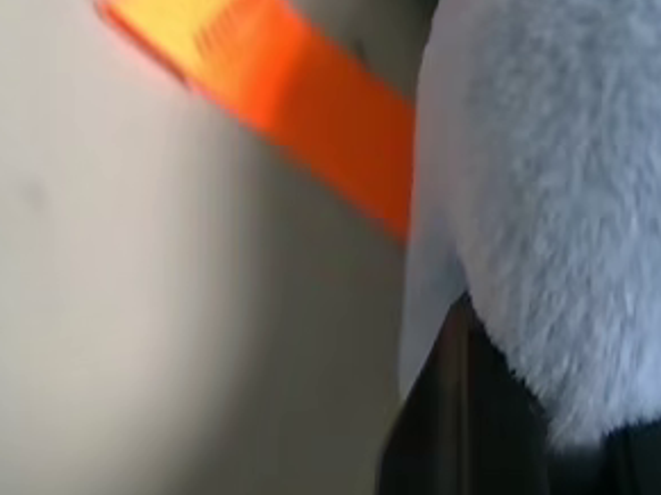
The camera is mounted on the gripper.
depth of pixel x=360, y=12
Close to 7.3 inches.
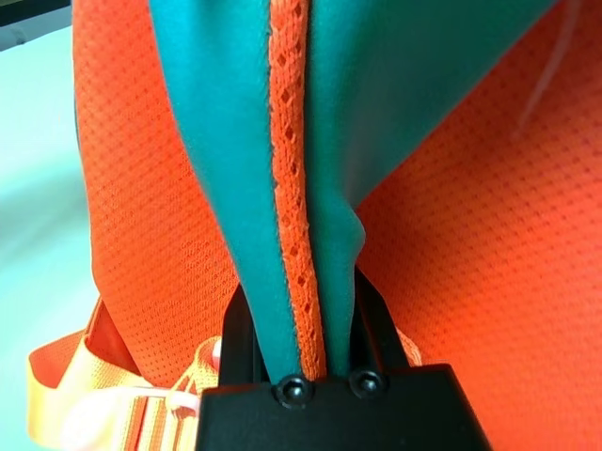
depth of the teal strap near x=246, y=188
Close to 2.5 inches.
